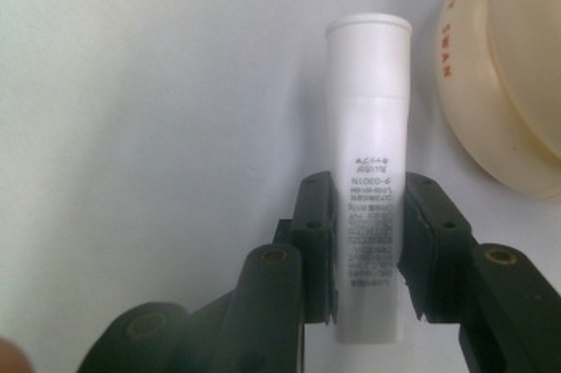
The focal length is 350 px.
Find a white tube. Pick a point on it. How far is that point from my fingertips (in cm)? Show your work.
Where the fingertips would meet: at (362, 200), depth ≈ 11.2 cm
White tube: at (369, 37), depth ≈ 7.7 cm
Forward = object depth − fingertip depth = 7.7 − 11.2 = -3.5 cm
Right of the fingertips ≈ -0.1 cm
Down from the fingertips ≈ -3.8 cm
Distance = √(forward² + right² + down²) = √((-3.5)² + (-0.1)² + (-3.8)²) = 5.2 cm
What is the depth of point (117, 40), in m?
0.116
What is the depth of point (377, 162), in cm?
7.7
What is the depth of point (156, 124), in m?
0.115
